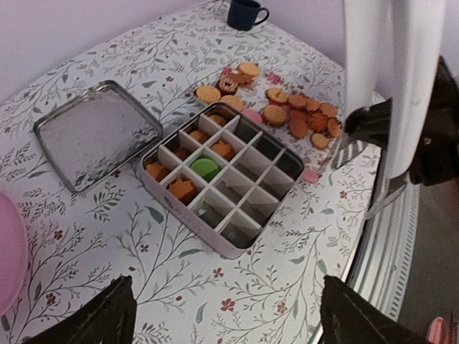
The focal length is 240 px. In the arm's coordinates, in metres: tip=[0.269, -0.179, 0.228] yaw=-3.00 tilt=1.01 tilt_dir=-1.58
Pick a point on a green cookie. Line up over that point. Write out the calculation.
Green cookie: pixel (206, 168)
Where the gripper would land: (187, 298)
Gap right in the picture ≈ 0.013 m
Gap up in the picture ≈ 0.173 m
Picture right, in the arm's axes = (cos(yaw), sin(yaw)) = (cos(-3.00), sin(-3.00)) = (-0.990, -0.141)
Picture up, in the arm's axes = (-sin(yaw), cos(yaw)) = (0.141, -0.990)
Move = gap right × picture right + gap up × picture up = 0.013 × (-0.990, -0.141) + 0.173 × (0.141, -0.990) = (0.012, -0.173) m
Target = tip + move = (0.269, -0.179) + (0.012, -0.173) = (0.281, -0.352) m
Distance to move = √(0.012² + (-0.173)²) = 0.173 m
Lined up before moving (within 0.02 m)? 0.173 ≥ 0.02, so no
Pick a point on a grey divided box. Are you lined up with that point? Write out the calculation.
Grey divided box: pixel (222, 172)
Where the gripper would land: (187, 298)
Gap right in the picture ≈ 0.034 m
Gap up in the picture ≈ 0.162 m
Picture right, in the arm's axes = (cos(yaw), sin(yaw)) = (cos(-3.00), sin(-3.00)) = (-0.990, -0.141)
Picture up, in the arm's axes = (-sin(yaw), cos(yaw)) = (0.141, -0.990)
Move = gap right × picture right + gap up × picture up = 0.034 × (-0.990, -0.141) + 0.162 × (0.141, -0.990) = (-0.011, -0.165) m
Target = tip + move = (0.269, -0.179) + (-0.011, -0.165) = (0.258, -0.344) m
Distance to move = √((-0.011)² + (-0.165)²) = 0.165 m
Lined up (within 0.02 m)? 0.165 ≥ 0.02, so no
